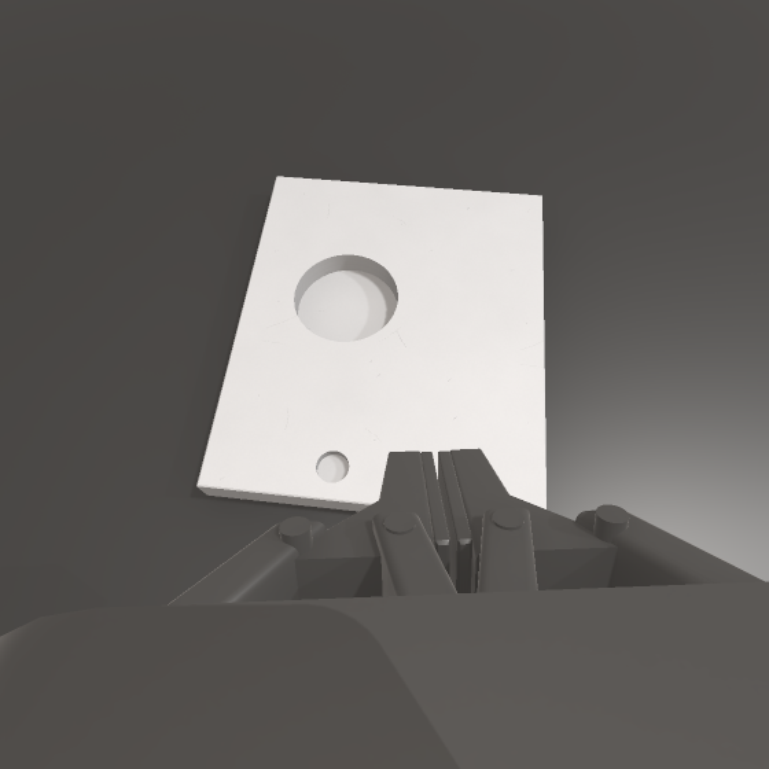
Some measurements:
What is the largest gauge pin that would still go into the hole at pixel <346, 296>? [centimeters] 4.3
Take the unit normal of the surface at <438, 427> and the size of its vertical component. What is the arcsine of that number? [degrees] 90
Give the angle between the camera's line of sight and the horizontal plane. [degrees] 65
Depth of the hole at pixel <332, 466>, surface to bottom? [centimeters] 0.4
